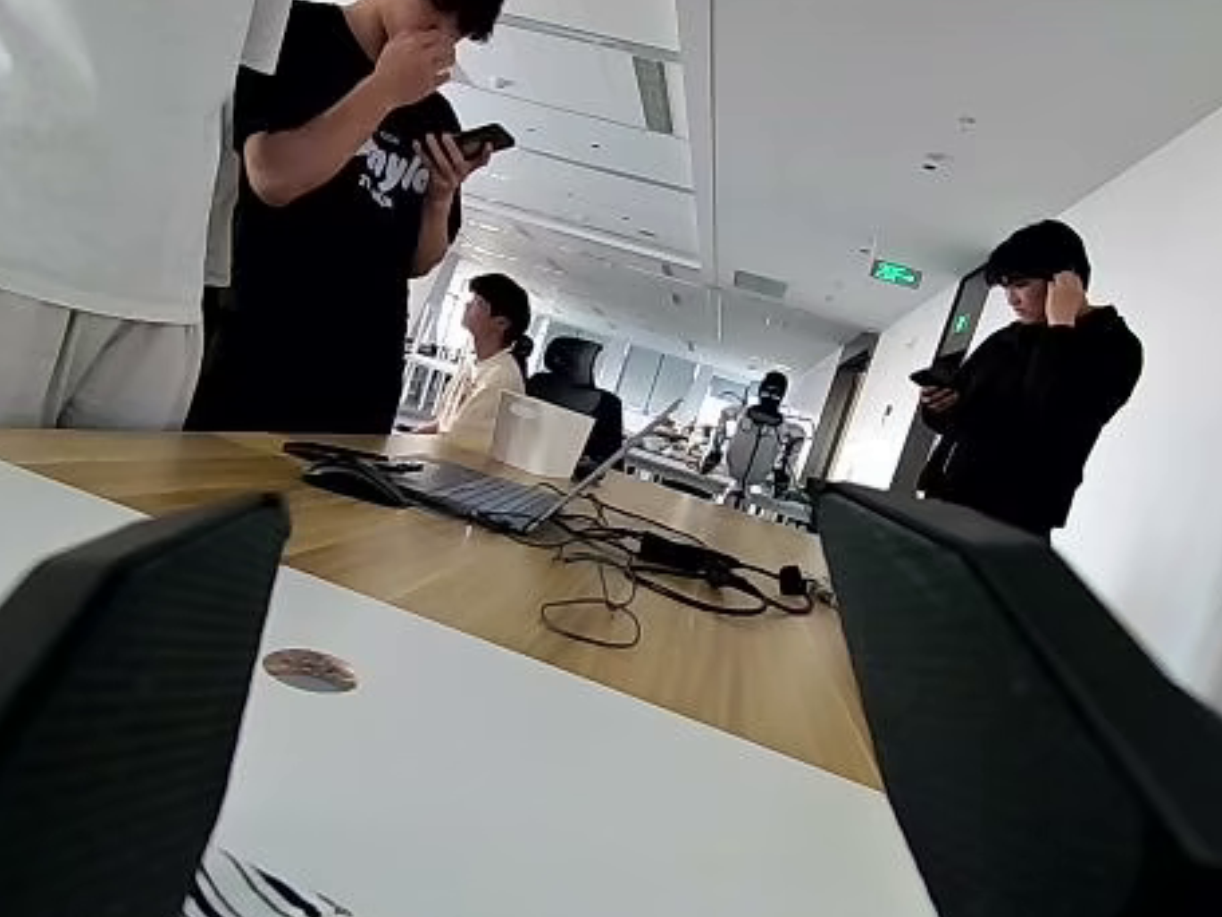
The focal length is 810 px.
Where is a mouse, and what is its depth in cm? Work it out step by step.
Position in the image: (349, 475)
Edges: (311, 468), (399, 490)
Span in the image = √((399 − 311)² + (490 − 468)²) = 91 px
True span ≈ 8.9 cm
Distance from the camera = focal length × true span ÷ span in the image = 810 × 8.9 ÷ 91 = 79.2 cm
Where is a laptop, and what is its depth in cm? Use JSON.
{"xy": [486, 500], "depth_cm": 87.7}
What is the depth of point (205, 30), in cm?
80.3
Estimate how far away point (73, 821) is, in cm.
6.3
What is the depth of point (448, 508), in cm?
81.7
